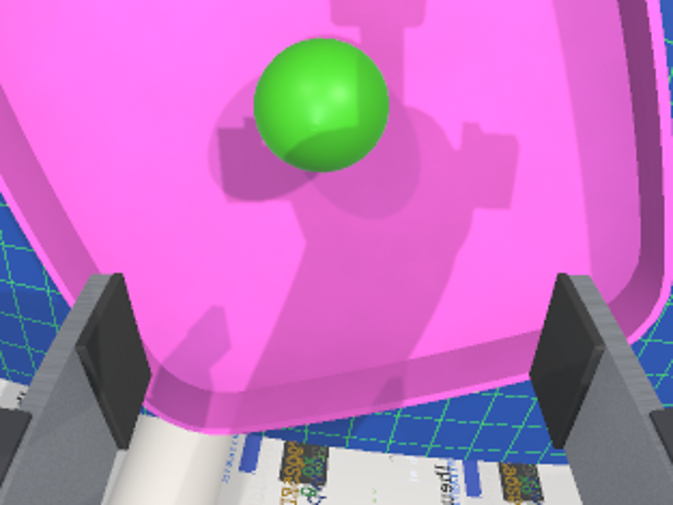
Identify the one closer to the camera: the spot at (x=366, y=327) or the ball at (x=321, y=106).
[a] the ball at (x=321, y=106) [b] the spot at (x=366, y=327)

[a] the ball at (x=321, y=106)

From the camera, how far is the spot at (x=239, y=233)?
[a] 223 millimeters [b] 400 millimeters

[a] 223 millimeters

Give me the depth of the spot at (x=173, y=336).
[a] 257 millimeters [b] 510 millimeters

[a] 257 millimeters

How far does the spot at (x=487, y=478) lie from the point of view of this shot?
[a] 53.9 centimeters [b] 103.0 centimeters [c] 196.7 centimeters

[a] 53.9 centimeters

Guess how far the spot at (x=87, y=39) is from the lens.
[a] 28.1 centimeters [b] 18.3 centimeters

[b] 18.3 centimeters

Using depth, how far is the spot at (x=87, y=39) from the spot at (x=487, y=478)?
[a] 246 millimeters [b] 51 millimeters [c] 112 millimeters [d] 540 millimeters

[d] 540 millimeters

